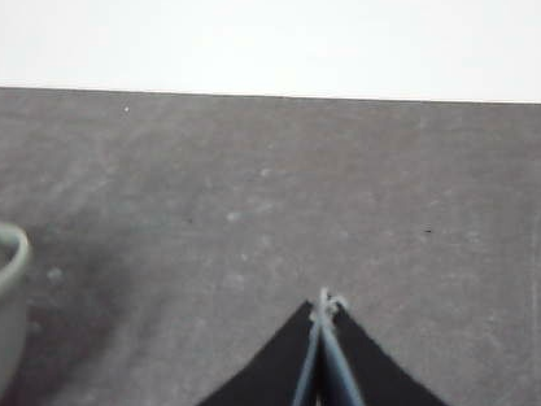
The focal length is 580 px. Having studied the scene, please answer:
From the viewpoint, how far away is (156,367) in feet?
1.37

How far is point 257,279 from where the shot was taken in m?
0.49

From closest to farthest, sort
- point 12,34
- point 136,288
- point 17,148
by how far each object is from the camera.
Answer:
point 136,288, point 17,148, point 12,34

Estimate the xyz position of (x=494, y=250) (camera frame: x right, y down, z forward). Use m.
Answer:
(0.197, 0.042, 0.499)

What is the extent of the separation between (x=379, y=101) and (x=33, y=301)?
483 millimetres

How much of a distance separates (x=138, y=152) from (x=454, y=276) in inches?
15.02

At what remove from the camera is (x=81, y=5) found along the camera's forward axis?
77.0 centimetres

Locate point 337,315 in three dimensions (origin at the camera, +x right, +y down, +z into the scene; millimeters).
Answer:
(14, 24, 121)

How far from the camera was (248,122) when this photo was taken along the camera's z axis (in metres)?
0.73

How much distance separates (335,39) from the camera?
73.5 centimetres

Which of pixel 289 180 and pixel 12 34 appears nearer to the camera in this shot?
pixel 289 180

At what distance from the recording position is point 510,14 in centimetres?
67.8

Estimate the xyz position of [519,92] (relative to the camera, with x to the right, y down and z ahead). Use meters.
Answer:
(0.320, -0.142, 0.729)

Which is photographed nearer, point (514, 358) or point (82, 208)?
point (514, 358)

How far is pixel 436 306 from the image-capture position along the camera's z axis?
448 mm

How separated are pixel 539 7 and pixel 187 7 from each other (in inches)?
16.84

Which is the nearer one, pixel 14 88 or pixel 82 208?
pixel 82 208

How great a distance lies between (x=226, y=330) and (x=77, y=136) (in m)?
0.37

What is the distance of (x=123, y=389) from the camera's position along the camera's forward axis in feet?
1.33

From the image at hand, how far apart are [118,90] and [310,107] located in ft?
0.88

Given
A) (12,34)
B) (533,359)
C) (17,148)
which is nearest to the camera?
(533,359)

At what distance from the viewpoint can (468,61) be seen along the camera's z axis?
71.9 cm

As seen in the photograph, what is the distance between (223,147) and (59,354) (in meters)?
0.31
